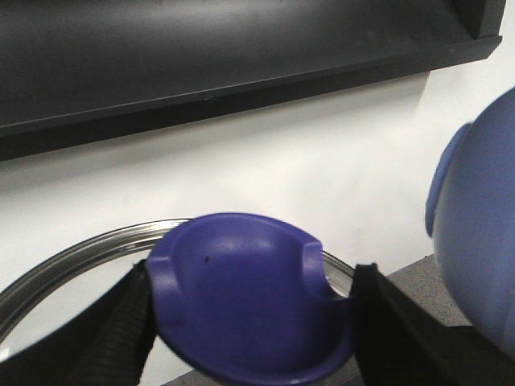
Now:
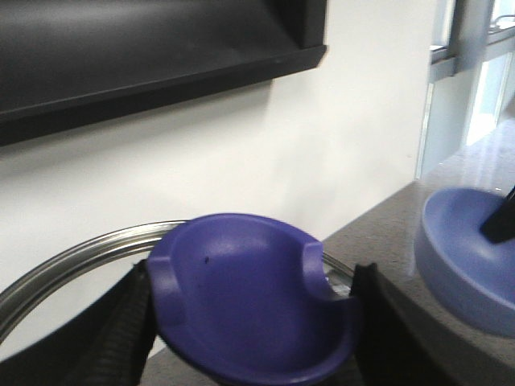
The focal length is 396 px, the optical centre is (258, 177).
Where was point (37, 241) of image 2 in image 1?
[216, 203]
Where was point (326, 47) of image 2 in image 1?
[501, 37]
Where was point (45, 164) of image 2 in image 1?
[231, 137]
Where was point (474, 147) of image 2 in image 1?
out of view
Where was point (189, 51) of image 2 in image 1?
[370, 38]
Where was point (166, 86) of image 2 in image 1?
[349, 71]
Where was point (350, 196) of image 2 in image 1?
hidden
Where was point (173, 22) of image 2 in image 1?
[358, 11]
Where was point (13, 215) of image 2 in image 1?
[203, 178]
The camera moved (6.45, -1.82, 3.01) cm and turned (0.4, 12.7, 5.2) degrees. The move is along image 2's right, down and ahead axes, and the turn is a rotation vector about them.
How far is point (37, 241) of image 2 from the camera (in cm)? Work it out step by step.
Same point in image 1: (216, 203)
Lens distortion: small
Corrected for the turn = (216, 203) rotated by (-0.4, -12.7, -5.2) degrees = (126, 215)
Disparity in x = 126 − 37 = 89 px
Pixels from centre = 126 − 258 = -132 px
Depth = (focal length × move right − pixels from centre × move ahead) ÷ disparity = (396 × 6.45 − (-132) × 3.01) ÷ 89 = (2554.2 − (-397.32)) ÷ 89 = 2951.52 ÷ 89 = 33.2 cm
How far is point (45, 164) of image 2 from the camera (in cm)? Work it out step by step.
Same point in image 1: (231, 137)
Lens distortion: small
Corrected for the turn = (231, 137) rotated by (-0.4, -12.7, -5.2) degrees = (136, 145)
Disparity in x = 136 − 45 = 91 px
Pixels from centre = 136 − 258 = -122 px
Depth = (focal length × move right − pixels from centre × move ahead) ÷ disparity = (396 × 6.45 − (-122) × 3.01) ÷ 91 = (2554.2 − (-367.22)) ÷ 91 = 2921.42 ÷ 91 = 32.1 cm
